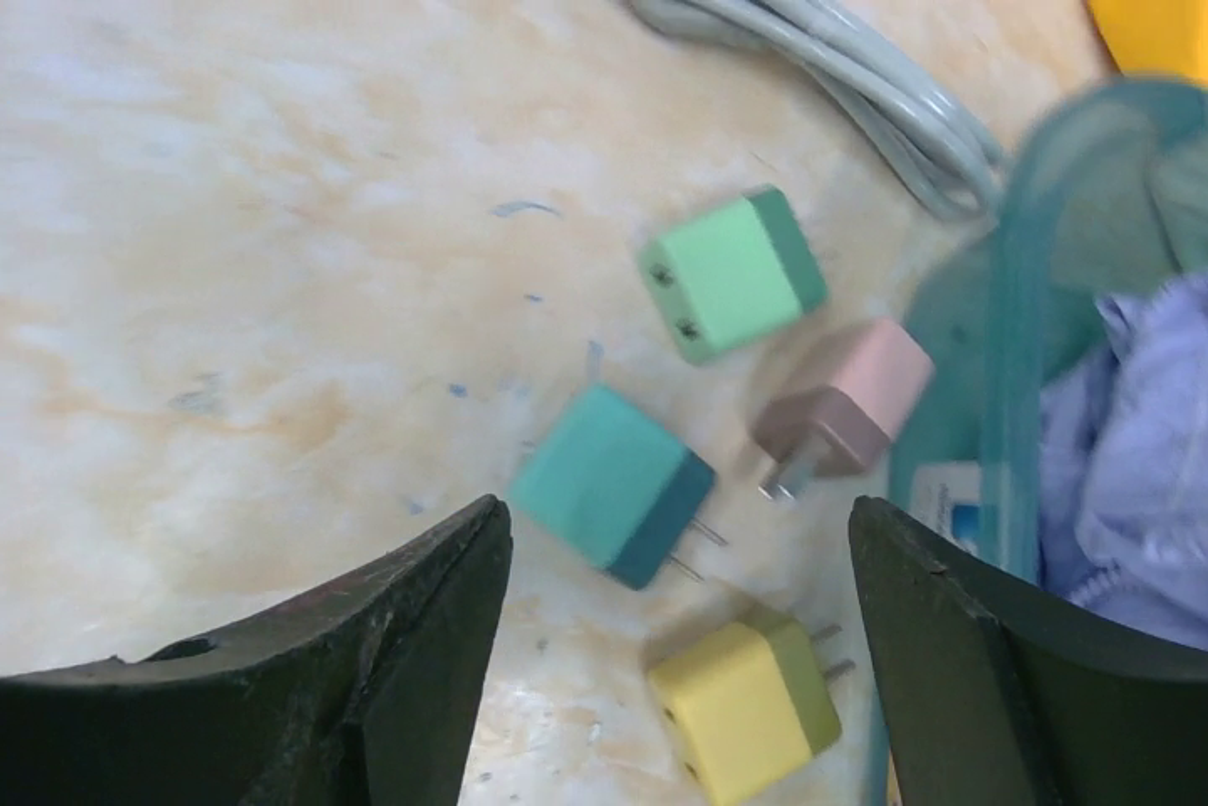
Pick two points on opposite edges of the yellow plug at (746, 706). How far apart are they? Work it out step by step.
Real size ~ 4.7 cm
Edges: (676, 744), (819, 667)
Size in the image = sqrt((819 - 676)**2 + (744 - 667)**2) = 162 px
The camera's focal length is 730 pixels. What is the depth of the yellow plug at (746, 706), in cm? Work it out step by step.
Distance = focal length * real size / size in the image = 730 * 4.7 / 162 = 21.2 cm
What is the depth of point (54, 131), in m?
0.175
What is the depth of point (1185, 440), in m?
0.240
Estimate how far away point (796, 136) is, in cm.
26.1
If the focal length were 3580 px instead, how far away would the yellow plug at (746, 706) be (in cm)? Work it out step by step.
Distance = focal length * real size / size in the image = 3580 * 4.7 / 162 = 103.9 cm
